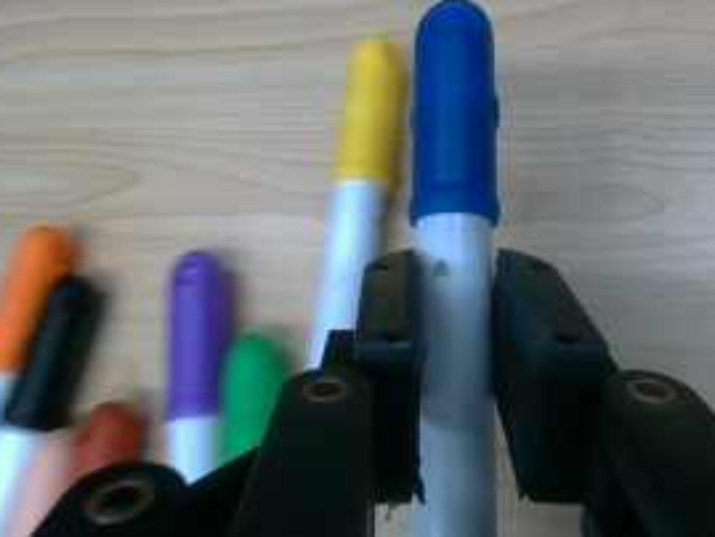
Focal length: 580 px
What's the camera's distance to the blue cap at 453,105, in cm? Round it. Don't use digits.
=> eleven centimetres
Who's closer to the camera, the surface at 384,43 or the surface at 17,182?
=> the surface at 384,43
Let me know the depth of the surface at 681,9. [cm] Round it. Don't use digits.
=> fifteen centimetres
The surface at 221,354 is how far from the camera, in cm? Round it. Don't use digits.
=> sixteen centimetres
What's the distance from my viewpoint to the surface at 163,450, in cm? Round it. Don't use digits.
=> seventeen centimetres
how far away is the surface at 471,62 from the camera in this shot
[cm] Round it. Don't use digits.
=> eleven centimetres
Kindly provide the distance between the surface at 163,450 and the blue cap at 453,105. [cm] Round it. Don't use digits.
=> thirteen centimetres
